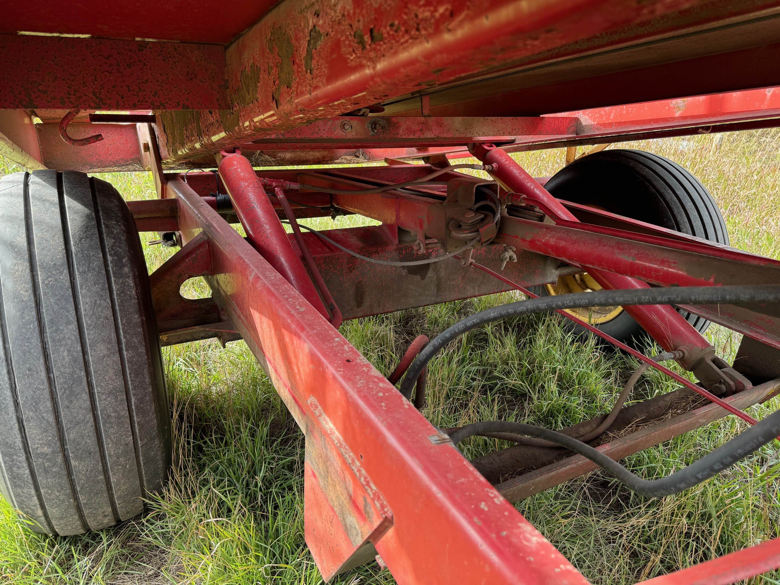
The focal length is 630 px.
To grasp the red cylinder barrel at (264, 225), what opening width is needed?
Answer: 0.09 m
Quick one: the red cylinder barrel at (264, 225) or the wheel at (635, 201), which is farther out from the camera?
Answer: The wheel
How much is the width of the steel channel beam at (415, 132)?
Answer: 0.10 m
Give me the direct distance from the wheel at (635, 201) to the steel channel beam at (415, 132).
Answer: 0.98 m
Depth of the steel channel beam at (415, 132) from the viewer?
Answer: 1.93 m
